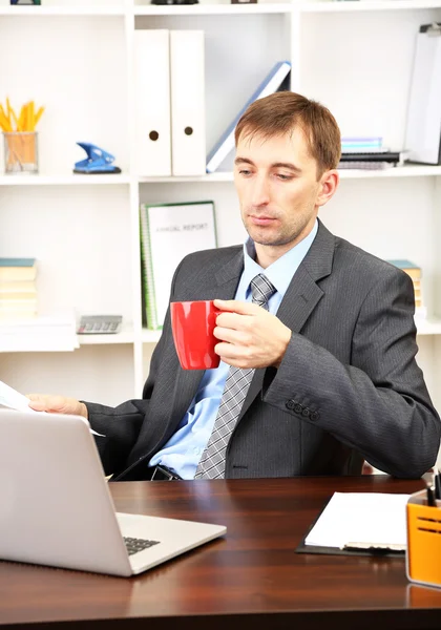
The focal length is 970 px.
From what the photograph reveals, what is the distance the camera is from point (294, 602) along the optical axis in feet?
3.44

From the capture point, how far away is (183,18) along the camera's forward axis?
312cm

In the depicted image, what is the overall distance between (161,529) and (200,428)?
587mm

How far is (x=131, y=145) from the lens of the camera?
2926 millimetres

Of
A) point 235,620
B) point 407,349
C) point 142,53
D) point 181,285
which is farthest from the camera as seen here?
point 142,53

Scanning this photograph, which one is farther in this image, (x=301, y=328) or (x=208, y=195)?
(x=208, y=195)

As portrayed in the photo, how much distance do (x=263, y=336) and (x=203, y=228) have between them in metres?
1.73

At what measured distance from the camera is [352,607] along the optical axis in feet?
3.38

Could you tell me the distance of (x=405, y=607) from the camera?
3.39ft

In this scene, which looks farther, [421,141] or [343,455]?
[421,141]

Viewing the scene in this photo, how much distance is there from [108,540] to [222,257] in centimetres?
104

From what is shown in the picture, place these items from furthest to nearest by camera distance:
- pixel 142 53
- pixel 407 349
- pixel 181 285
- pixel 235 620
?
pixel 142 53, pixel 181 285, pixel 407 349, pixel 235 620

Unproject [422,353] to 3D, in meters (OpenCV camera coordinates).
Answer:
(0.70, 0.13, 3.34)

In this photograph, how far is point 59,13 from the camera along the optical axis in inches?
115

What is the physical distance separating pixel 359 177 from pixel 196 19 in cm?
74

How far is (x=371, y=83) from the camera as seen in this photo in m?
3.21

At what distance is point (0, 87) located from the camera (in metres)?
3.14

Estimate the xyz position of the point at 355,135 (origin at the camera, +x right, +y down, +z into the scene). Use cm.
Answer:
(45, -59, 321)

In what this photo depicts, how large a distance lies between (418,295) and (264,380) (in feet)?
5.41

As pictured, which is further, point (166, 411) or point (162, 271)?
point (162, 271)

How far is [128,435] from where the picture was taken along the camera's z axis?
6.38 feet

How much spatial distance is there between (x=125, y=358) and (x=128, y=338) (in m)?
0.31

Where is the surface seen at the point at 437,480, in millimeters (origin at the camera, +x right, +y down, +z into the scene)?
(262, 200, 1170)
